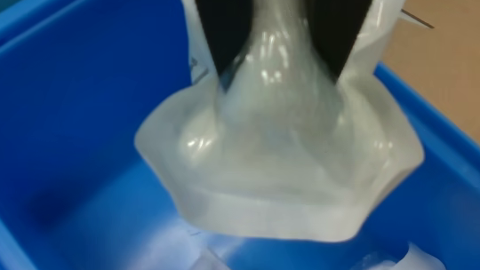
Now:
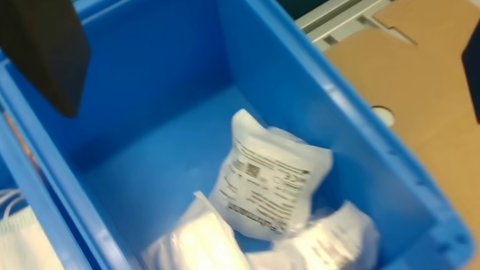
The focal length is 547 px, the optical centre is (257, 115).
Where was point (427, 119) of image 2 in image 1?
[464, 118]
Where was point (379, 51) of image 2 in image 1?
[392, 41]
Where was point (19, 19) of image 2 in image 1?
moved
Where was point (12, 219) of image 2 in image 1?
out of view
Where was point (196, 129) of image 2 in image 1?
hidden
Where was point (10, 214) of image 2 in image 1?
out of view
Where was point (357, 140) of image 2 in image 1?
[432, 169]
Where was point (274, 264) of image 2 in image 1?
out of view
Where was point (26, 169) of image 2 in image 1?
out of view
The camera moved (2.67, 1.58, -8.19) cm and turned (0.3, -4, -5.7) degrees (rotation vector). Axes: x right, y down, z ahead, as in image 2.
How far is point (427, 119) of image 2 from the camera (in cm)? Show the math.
Same point in image 1: (464, 118)
Lens distortion: small
With the camera's turn undone = (464, 118) rotated by (-0.3, 4, 5.7) degrees = (507, 144)
Shift in x = 507 − 427 = 80 px
Pixels from centre = 507 − 257 = 250 px
Depth = (focal length × move right − pixels from centre × move ahead) / shift = (547 × 2.67 − 250 × (-8.19)) / 80 = (1460.49 − (-2047.5)) / 80 = 3507.99 / 80 = 43.8 cm
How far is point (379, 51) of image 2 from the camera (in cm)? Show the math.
Same point in image 1: (392, 41)
Lens distortion: small
With the camera's turn undone = (392, 41) rotated by (-0.3, 4, 5.7) degrees = (440, 58)
Shift in x = 440 − 379 = 61 px
Pixels from centre = 440 − 257 = 183 px
Depth = (focal length × move right − pixels from centre × move ahead) / shift = (547 × 2.67 − 183 × (-8.19)) / 61 = (1460.49 − (-1498.77)) / 61 = 2959.26 / 61 = 48.5 cm
